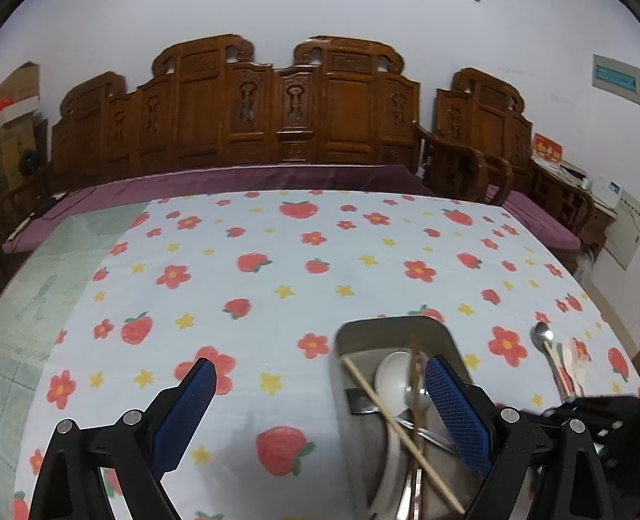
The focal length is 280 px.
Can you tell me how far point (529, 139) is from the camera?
1.199m

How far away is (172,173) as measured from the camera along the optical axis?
110.4 cm

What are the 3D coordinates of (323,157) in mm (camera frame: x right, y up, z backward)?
(17, 475, -1208)

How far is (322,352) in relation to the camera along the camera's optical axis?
290 millimetres

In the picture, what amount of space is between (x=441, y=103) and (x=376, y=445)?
1.475m

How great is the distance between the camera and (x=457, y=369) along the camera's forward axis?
229 mm

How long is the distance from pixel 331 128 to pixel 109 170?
117.8cm

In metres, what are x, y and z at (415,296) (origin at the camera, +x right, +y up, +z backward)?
(0.136, -0.051, -0.372)

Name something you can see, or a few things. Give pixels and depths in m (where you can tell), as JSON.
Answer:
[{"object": "worktop", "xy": [53, 266]}, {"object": "white cloth", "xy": [322, 270], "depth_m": 0.407}]

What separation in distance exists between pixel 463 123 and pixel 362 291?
1323 mm

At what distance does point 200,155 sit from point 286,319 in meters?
1.125

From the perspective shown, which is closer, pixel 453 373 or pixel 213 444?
pixel 453 373

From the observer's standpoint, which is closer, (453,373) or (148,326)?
(453,373)

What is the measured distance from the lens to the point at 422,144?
3.819ft

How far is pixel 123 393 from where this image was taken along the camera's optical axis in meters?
0.218

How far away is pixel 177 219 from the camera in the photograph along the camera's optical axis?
52.3cm

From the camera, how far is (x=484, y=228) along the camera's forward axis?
577 millimetres

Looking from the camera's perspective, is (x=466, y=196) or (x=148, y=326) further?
(x=466, y=196)
